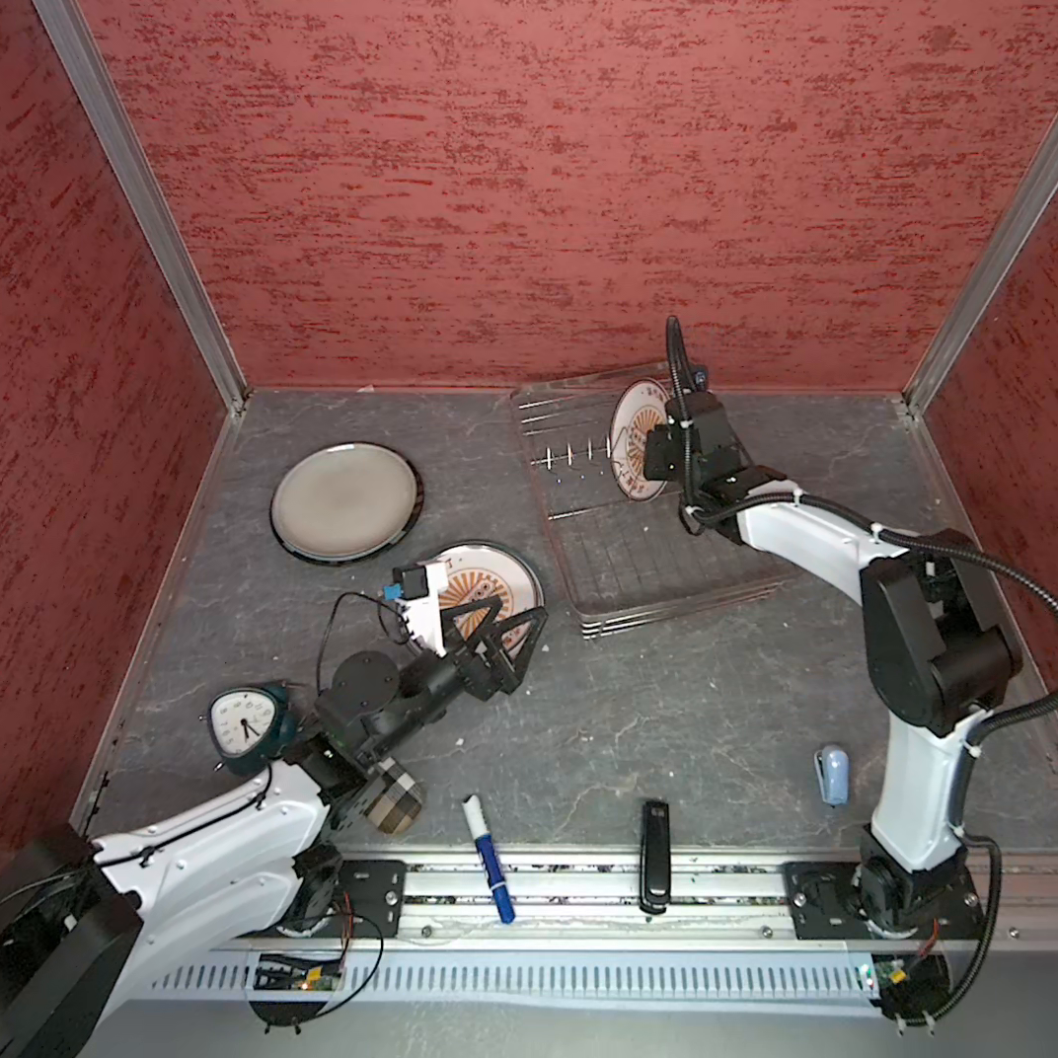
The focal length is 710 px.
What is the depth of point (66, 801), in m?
0.845
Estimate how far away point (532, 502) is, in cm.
109.3
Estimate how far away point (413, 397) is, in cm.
124.5
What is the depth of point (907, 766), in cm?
60.0
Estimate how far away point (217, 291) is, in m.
1.129
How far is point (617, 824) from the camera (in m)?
0.805
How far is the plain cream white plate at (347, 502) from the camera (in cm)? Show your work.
Opposite edges: (271, 502), (423, 502)
Physical span: about 22.1 cm
Span in the image = 423 - 271 = 152 px
Depth = focal length * physical span / span in the image = 710 * 22.1 / 152 = 103.2 cm
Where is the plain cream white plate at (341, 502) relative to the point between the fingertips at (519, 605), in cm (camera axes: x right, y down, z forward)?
-27.3, -9.4, 28.5
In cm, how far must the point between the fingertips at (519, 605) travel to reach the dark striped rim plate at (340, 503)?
40.6
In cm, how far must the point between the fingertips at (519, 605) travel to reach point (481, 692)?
11.1
